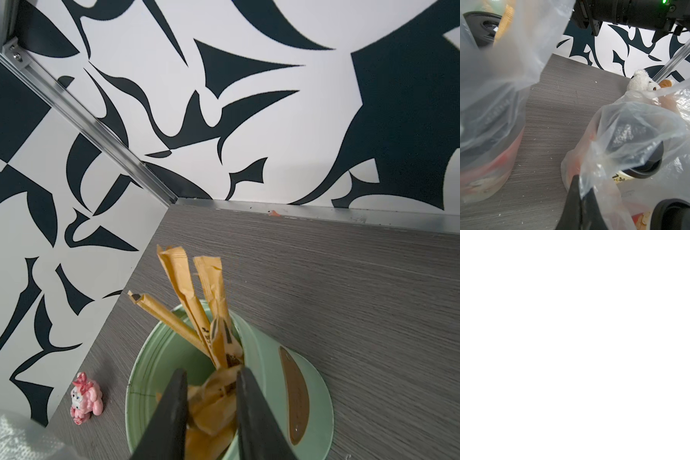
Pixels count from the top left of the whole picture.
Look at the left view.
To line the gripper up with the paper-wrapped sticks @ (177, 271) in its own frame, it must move 0.2 cm up.
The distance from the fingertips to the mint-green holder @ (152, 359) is 13.9 cm.
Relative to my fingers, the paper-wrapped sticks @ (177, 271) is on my left.
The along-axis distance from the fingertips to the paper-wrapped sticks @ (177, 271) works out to 6.1 cm.
